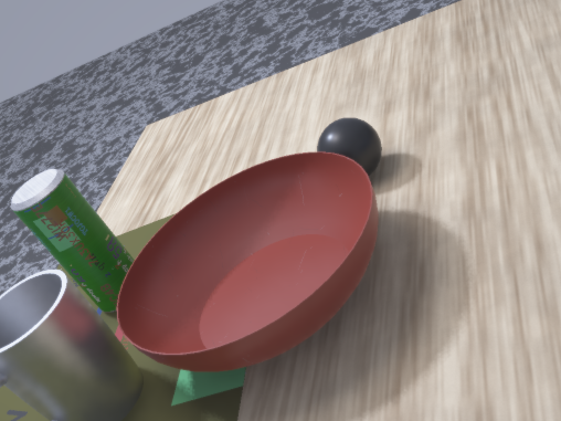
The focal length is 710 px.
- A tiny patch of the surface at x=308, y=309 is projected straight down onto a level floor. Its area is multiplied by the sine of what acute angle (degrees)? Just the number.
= 9
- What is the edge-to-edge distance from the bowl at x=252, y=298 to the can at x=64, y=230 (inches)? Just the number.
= 2.2
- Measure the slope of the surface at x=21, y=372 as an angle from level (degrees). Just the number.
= 89
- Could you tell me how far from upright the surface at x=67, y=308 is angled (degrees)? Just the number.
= 1
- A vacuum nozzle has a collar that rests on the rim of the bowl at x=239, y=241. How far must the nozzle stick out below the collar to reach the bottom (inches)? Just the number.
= 2.2
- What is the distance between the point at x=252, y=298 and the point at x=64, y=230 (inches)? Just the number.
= 6.9
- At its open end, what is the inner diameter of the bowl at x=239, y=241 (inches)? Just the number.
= 8.2
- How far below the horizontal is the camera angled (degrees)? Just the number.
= 29
